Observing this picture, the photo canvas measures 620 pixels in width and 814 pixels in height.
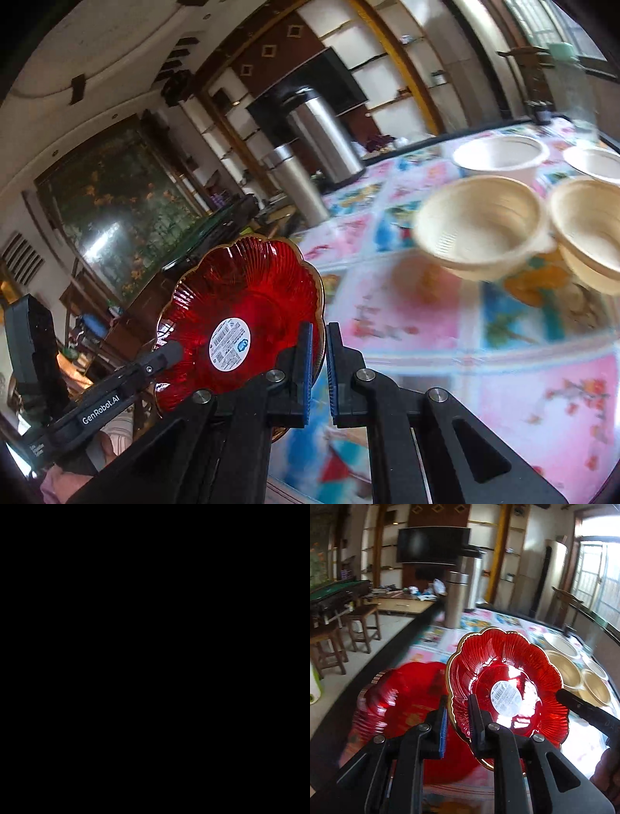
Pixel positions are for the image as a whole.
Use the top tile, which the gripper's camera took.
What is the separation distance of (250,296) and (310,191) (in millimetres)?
349

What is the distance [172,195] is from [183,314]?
346.1 centimetres

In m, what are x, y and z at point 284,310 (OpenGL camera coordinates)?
(-0.022, -0.032, -0.168)

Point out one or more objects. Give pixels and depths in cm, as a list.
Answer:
- table [504,349]: 13.3 cm

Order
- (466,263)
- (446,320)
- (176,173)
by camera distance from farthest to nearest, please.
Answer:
(176,173) → (446,320) → (466,263)

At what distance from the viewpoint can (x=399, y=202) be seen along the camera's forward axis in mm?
392

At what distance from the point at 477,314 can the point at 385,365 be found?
0.094 meters

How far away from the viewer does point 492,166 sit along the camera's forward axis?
0.279 m

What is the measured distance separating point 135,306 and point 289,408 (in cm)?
296.1

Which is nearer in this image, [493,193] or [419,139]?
[493,193]

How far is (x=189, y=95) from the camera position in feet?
7.414

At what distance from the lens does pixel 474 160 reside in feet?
0.932

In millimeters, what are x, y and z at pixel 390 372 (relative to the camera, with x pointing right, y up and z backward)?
(63, -90, -182)

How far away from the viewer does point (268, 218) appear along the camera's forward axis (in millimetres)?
2033

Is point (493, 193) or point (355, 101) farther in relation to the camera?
point (355, 101)

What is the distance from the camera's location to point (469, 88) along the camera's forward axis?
1337mm

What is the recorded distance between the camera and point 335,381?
79 millimetres

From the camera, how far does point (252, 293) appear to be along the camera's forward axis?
190mm
